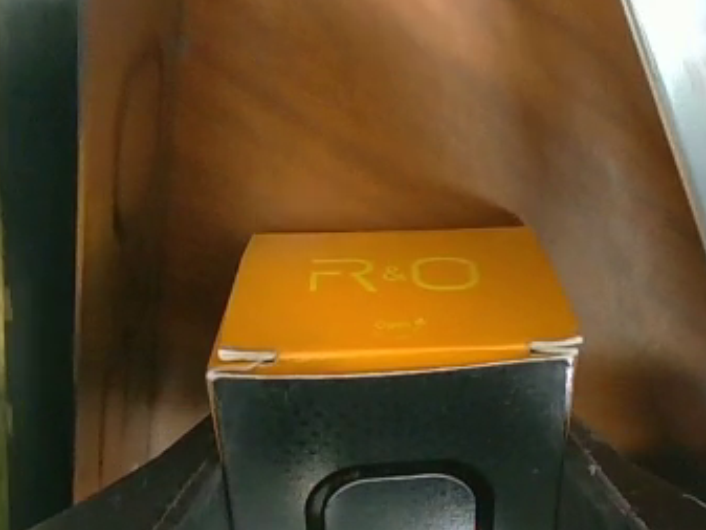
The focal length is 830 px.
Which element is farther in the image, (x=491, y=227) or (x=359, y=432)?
(x=491, y=227)

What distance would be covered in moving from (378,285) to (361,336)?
14 mm

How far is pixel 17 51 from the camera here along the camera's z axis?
7.9 centimetres

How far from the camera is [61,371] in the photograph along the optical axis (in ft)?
0.312

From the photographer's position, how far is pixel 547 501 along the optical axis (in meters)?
0.113

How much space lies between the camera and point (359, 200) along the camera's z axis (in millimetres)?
138

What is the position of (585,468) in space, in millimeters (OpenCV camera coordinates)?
(30, 26, 103)

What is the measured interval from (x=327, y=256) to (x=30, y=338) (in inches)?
1.95

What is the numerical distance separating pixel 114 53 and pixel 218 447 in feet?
0.168

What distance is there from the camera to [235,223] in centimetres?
13.9

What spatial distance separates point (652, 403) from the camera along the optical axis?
0.158 meters

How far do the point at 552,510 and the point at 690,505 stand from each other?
0.028m

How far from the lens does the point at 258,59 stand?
128 millimetres

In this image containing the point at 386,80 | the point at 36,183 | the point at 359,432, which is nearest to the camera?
the point at 36,183

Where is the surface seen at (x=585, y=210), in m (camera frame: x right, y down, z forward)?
(0.040, -0.009, 0.139)

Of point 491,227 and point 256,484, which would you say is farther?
point 491,227

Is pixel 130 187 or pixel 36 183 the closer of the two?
pixel 36 183

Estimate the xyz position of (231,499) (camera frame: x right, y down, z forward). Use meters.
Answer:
(-0.016, 0.032, 0.111)

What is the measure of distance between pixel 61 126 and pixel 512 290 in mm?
64

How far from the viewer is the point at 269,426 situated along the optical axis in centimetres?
10.6

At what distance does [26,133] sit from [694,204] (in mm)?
70

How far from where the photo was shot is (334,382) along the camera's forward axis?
10.3 cm

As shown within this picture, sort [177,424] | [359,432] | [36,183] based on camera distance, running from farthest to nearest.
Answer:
[177,424] > [359,432] > [36,183]
